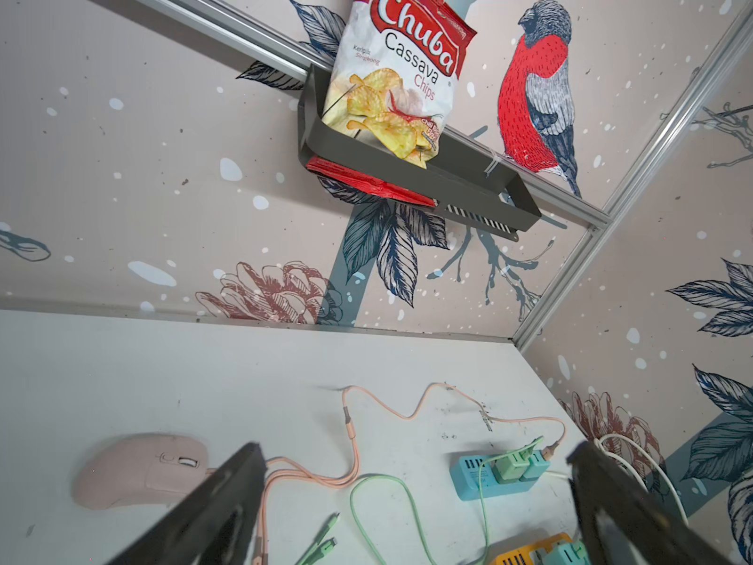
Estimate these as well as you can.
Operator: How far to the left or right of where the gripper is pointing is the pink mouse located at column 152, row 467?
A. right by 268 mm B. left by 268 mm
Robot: B
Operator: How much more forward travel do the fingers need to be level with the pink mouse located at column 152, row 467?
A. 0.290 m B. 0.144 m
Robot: B
